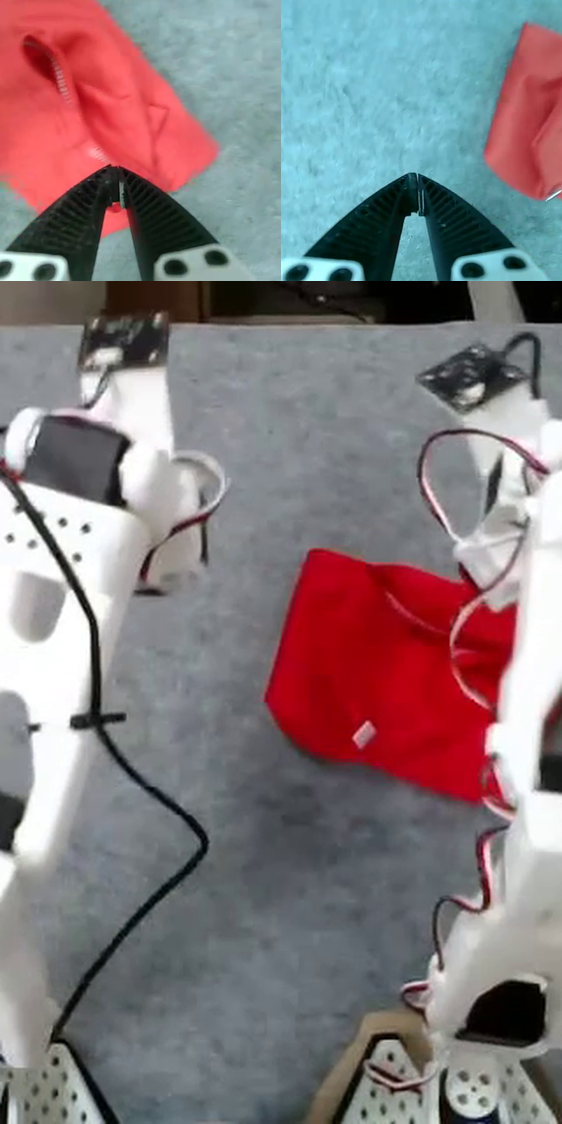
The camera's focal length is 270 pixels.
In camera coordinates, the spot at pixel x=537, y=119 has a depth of 0.226 metres.
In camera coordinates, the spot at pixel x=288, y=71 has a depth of 0.224 metres.
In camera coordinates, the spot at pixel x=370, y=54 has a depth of 0.224 metres.
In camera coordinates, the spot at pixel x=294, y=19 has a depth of 0.217 metres.
